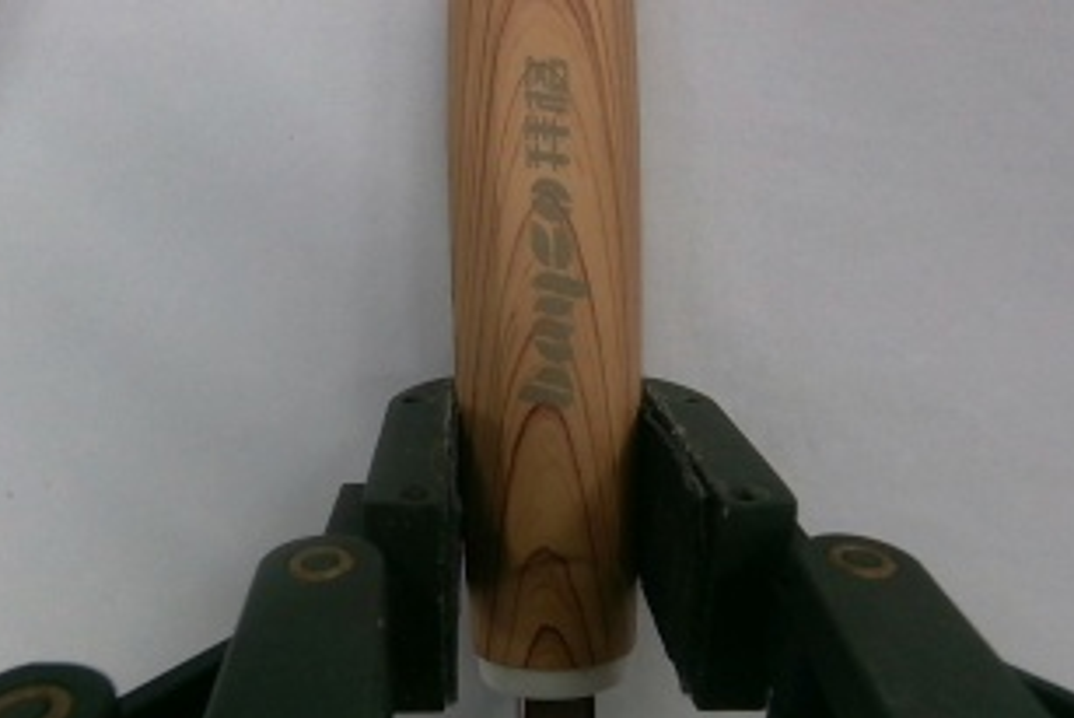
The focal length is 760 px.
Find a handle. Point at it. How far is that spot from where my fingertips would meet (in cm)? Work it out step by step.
Where the fingertips would meet: pixel (562, 464), depth ≈ 11.2 cm
Handle: pixel (547, 229), depth ≈ 7.7 cm
Ahead = object depth − fingertip depth = 7.7 − 11.2 = -3.5 cm
Right of the fingertips ≈ -0.4 cm
Down from the fingertips ≈ -2.6 cm
Straight-line distance = √(ahead² + right² + down²) = √((-3.5)² + (-0.4)² + (-2.6)²) = 4.4 cm
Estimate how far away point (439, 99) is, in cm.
10.1
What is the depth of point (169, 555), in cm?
11.2
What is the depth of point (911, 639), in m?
0.059
